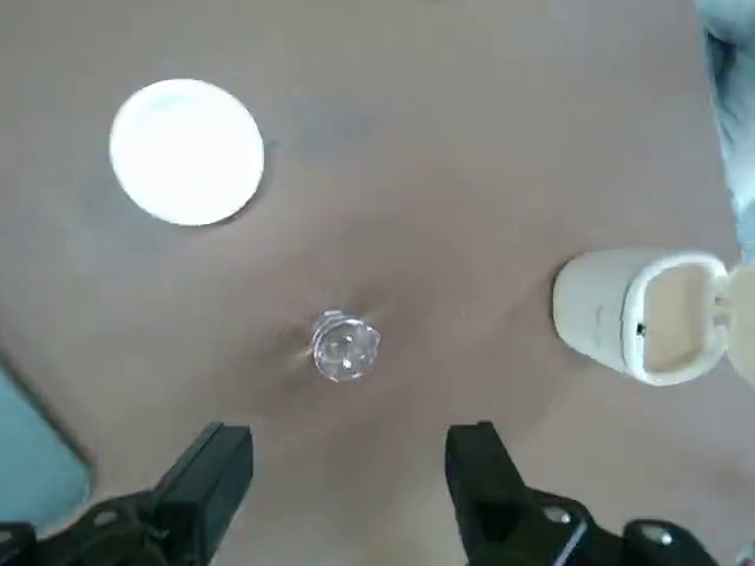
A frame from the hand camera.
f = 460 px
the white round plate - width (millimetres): 120
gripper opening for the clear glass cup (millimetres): 76
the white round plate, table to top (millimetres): 44
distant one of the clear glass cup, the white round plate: clear glass cup
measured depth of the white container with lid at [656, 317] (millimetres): 488
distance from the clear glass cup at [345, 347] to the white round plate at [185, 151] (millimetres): 247
